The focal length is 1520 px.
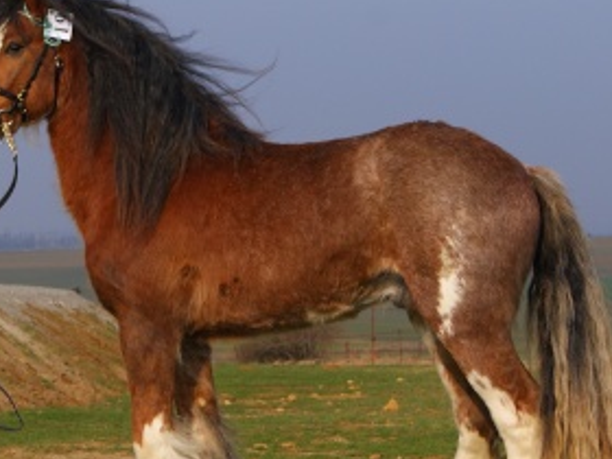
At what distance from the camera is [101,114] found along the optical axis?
25.3ft

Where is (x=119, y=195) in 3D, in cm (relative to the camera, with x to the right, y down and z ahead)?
(-93, -17, 750)

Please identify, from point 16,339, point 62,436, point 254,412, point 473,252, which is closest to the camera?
point 473,252

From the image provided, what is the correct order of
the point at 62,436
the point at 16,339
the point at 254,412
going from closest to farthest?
the point at 62,436 → the point at 254,412 → the point at 16,339

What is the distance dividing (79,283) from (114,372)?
120 ft

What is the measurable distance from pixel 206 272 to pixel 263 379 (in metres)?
22.8

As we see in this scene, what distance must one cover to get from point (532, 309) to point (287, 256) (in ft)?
4.00

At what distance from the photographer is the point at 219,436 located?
7.81m

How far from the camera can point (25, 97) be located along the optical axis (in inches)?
299

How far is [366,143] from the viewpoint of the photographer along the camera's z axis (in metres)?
7.34

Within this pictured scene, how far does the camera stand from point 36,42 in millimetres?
7647

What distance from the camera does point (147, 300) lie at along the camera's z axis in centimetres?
739

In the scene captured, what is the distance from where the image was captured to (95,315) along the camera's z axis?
1445 inches

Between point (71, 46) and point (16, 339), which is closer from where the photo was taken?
point (71, 46)

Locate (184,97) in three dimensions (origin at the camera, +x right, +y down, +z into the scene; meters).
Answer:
(-0.62, -0.67, 7.74)

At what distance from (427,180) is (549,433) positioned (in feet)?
4.29

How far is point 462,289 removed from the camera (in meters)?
6.97

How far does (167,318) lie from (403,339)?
37966 mm

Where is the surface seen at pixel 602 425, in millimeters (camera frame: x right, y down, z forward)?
(1383, 915, 7152)

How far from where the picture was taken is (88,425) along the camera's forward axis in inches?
738

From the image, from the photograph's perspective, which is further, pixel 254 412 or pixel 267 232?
pixel 254 412

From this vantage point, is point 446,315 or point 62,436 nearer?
point 446,315

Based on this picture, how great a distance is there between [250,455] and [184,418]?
6.59 m
